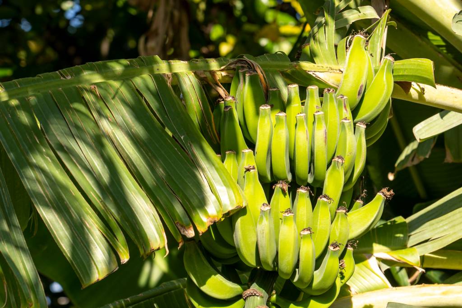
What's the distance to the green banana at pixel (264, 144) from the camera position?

I'd estimate 130.9 centimeters.

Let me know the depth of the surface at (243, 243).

128.0 centimeters from the camera.

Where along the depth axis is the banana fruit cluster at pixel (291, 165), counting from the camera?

Maybe 135.3 centimeters.

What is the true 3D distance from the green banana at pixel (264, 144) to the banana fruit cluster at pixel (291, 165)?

I get 7.6 centimeters.

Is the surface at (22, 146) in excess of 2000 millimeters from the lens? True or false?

False.

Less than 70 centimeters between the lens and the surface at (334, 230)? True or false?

False.

